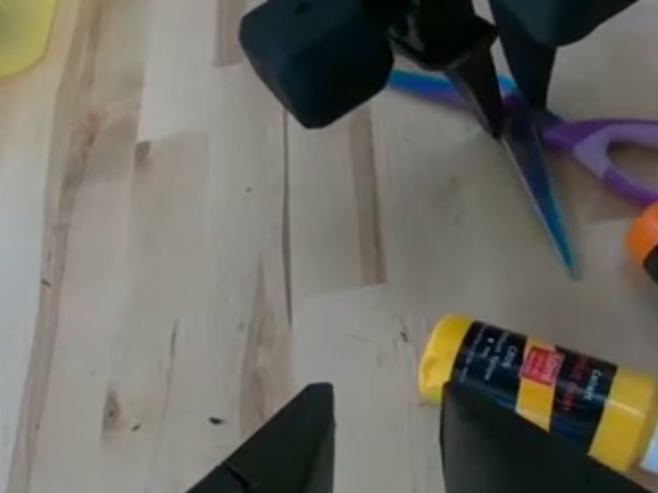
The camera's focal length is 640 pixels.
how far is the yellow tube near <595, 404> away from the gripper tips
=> 0.122 m
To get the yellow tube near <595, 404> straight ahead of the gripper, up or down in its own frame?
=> down
